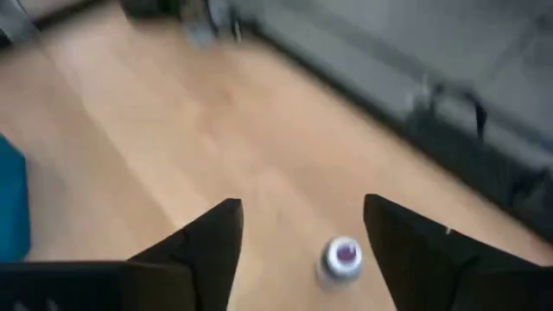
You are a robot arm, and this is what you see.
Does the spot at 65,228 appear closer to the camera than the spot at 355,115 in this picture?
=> Yes.
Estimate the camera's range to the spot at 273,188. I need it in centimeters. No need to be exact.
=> 37 centimeters.
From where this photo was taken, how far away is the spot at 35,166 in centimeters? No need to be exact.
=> 40 centimeters.
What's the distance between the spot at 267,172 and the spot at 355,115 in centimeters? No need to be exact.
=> 17 centimeters.
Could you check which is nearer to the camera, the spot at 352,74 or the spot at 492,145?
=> The spot at 492,145.
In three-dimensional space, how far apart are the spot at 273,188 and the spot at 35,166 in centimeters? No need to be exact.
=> 34 centimeters.
